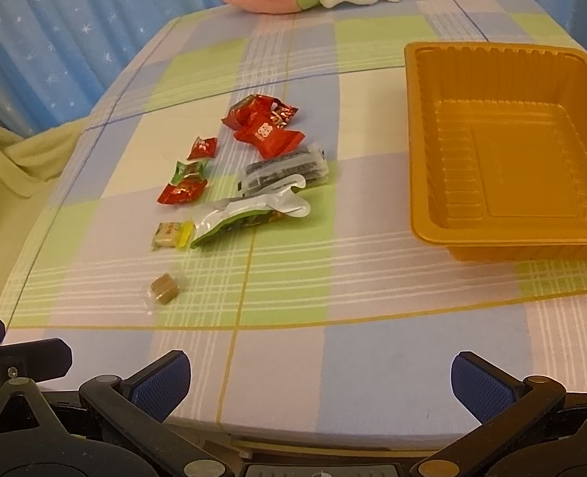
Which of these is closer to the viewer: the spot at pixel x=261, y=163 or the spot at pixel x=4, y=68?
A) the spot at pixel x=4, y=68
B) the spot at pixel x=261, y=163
B)
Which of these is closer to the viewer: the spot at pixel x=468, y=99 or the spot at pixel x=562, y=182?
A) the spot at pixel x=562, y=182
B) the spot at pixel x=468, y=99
A)
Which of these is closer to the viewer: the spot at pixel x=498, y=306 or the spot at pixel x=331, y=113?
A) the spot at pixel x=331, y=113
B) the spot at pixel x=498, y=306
B)
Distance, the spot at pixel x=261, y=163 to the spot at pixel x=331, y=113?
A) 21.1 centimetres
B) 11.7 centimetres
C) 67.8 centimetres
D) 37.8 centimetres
B)
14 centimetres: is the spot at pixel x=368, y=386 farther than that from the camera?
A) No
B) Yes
B)
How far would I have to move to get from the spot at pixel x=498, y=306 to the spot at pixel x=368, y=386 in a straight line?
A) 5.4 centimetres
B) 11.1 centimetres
B)
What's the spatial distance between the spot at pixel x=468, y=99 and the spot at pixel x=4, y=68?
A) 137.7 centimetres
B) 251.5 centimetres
A)
